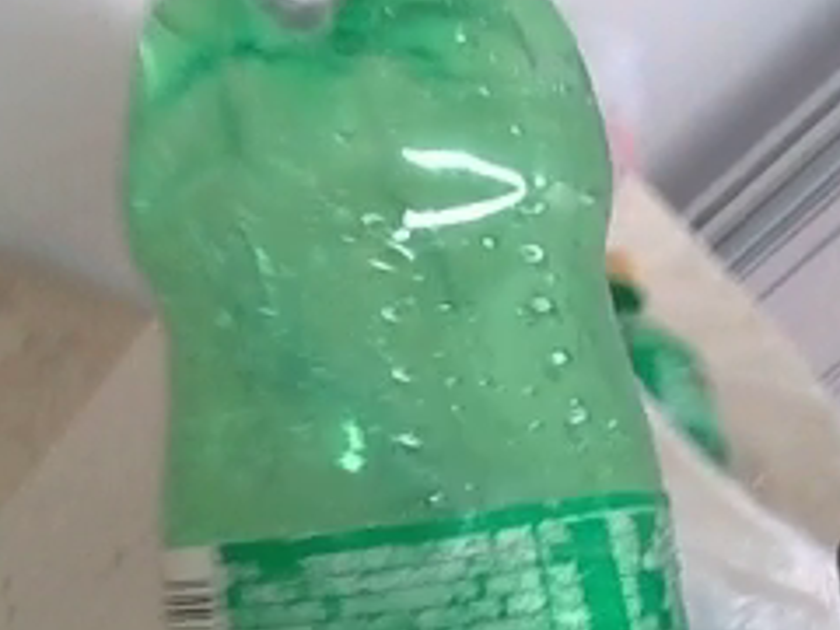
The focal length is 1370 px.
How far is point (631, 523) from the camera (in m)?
0.155
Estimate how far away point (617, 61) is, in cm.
88.1
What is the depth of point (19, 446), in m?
0.657
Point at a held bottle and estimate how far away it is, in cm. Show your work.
Position in the image: (400, 551)
Edges: (162, 580), (671, 505)
Size in the image = √((671 - 162)² + (580 - 505)²) = 514 px
Real size ≈ 5.9 cm
Distance = focal length · real size / size in the image = 1370 · 5.9 / 514 = 15.7 cm
